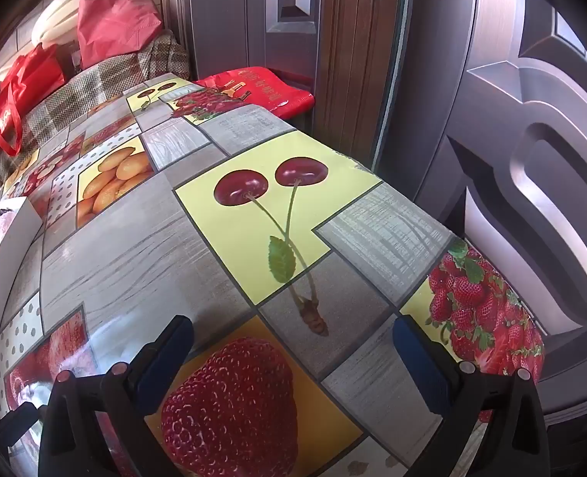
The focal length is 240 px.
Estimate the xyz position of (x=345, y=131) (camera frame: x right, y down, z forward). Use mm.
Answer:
(76, -158, 318)

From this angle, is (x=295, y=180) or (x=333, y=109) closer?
(x=295, y=180)

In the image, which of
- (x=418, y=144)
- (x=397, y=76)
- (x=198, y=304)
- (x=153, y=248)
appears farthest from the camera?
(x=418, y=144)

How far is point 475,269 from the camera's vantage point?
11.9cm

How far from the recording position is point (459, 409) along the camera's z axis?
4.0 centimetres

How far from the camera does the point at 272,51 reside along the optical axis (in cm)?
51.3

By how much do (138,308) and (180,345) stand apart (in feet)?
0.155

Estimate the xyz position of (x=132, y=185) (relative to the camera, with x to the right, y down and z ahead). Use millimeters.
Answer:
(-147, -51, 177)

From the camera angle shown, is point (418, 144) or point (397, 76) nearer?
point (397, 76)

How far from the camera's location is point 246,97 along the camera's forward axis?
1.715 ft

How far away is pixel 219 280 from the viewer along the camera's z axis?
0.124 meters

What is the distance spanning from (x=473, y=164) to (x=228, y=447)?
0.431m

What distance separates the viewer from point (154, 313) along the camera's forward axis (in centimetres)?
11.0

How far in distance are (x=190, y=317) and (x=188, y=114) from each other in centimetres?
25.7

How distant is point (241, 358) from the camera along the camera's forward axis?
100 mm

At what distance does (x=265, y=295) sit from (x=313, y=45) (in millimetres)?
547

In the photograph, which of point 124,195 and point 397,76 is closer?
point 124,195

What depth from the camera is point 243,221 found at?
14.7 cm

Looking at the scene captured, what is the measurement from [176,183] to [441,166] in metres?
0.389

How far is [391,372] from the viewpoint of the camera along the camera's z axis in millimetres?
94

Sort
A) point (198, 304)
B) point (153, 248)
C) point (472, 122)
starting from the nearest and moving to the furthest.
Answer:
point (198, 304) → point (153, 248) → point (472, 122)

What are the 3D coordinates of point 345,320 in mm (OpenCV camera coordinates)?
(26, 40, 110)

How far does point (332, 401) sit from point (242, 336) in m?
0.053
